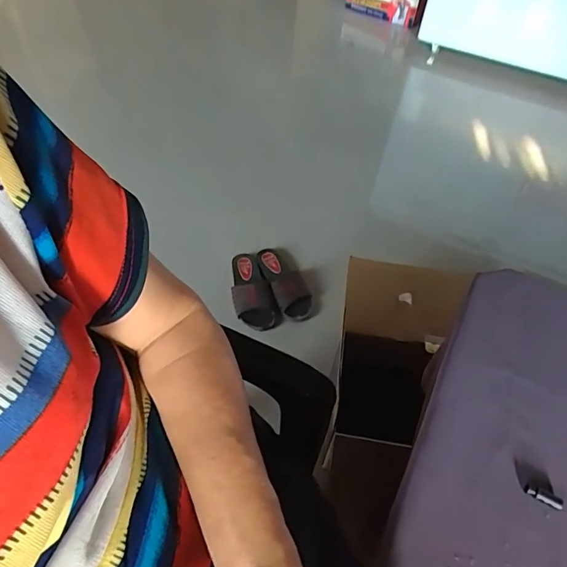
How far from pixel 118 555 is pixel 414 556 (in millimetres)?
191

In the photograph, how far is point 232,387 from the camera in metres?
0.320

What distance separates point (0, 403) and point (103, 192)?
0.442ft

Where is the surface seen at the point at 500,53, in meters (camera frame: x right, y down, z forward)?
(0.888, -0.941, 1.830)

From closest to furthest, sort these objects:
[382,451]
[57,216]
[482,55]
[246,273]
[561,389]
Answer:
[57,216]
[561,389]
[382,451]
[246,273]
[482,55]

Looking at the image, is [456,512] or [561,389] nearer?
[456,512]

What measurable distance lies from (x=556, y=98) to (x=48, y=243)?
7.809 ft

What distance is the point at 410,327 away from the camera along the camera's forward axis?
34.66 inches

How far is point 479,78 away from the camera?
6.896ft

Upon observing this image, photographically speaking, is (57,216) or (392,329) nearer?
(57,216)

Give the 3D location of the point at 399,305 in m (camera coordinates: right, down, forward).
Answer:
(0.233, 0.044, 0.896)

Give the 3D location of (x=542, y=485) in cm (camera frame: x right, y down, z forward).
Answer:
(19.2, 15.0, 33.1)

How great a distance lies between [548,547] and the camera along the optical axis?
31.1 cm

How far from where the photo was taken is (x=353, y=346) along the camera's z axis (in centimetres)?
80.7

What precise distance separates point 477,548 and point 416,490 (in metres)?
0.051

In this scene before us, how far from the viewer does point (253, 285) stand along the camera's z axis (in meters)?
1.063

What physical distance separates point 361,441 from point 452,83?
86.68 inches

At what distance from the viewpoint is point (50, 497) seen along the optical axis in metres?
0.210

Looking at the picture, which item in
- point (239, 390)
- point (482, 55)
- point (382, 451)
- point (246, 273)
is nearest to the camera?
point (239, 390)

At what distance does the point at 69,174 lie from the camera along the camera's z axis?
0.805 feet

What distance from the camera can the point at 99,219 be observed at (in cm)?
26.2

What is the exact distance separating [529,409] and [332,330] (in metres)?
0.655

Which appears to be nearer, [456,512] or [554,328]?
[456,512]
